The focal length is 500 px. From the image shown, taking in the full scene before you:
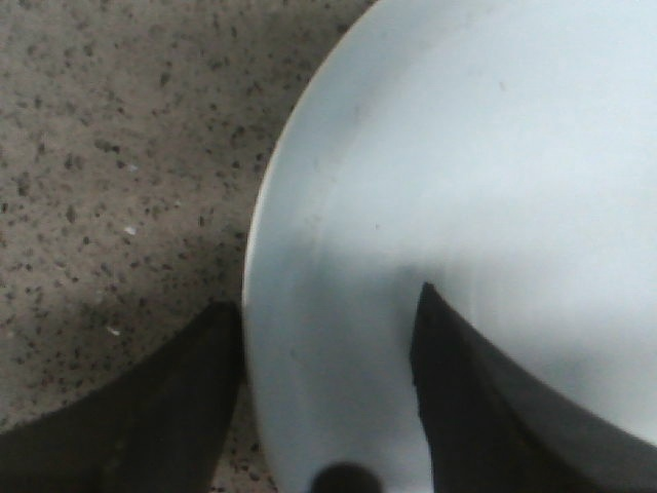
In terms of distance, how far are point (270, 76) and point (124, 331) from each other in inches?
2.88

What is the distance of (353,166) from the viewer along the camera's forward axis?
124 mm

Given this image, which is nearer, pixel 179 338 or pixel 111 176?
pixel 179 338

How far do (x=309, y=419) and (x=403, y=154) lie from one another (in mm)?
69

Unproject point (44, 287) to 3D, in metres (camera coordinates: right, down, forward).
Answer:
(-0.070, 0.016, 0.126)

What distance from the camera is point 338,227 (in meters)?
0.125

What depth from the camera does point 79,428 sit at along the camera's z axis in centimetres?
6.9

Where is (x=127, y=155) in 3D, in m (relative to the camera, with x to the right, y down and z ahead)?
(-0.050, -0.017, 0.127)

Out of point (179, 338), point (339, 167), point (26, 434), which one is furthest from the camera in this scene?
point (339, 167)

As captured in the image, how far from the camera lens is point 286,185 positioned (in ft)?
0.391

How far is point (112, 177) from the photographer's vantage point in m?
0.126

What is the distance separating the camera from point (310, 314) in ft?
0.405

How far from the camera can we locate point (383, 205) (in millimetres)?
125

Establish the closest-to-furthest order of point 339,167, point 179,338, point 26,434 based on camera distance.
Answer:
point 26,434 < point 179,338 < point 339,167

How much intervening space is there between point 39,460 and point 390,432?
0.084 m

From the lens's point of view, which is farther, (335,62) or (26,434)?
(335,62)

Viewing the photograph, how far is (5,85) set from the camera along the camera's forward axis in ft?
0.417

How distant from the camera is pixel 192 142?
0.416ft

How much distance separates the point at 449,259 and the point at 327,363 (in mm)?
39

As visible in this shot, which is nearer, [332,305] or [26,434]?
[26,434]

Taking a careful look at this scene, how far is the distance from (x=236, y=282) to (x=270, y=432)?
37mm

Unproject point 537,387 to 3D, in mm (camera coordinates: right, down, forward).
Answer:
(34, 27, 83)
